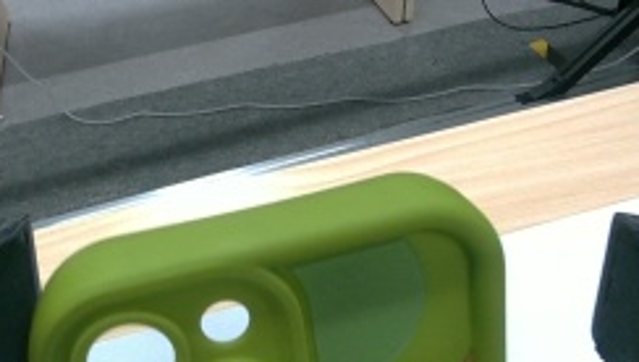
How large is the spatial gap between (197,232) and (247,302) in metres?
0.013

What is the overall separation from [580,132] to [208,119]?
1.165 meters

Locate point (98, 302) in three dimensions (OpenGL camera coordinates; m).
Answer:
(-0.030, -0.017, -0.075)

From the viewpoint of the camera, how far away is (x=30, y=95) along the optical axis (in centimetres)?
151.1

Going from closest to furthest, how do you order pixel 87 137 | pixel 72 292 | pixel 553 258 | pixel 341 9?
pixel 72 292 → pixel 553 258 → pixel 87 137 → pixel 341 9

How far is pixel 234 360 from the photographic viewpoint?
86 millimetres

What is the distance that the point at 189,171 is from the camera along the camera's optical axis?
1.287 metres

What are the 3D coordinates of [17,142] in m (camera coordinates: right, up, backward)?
(-0.761, 0.096, -1.363)

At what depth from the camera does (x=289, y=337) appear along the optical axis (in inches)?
3.43

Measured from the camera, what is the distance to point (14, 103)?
1.485 metres

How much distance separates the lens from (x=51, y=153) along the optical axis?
4.380 ft

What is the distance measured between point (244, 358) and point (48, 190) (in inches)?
51.69

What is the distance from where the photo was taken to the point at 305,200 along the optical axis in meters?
0.088

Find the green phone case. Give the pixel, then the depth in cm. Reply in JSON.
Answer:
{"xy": [281, 350], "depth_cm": 8.8}

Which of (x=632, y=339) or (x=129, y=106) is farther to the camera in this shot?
(x=129, y=106)

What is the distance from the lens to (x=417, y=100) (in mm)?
1445

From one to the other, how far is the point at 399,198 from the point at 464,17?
175.8cm

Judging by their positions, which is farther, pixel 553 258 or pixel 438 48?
pixel 438 48
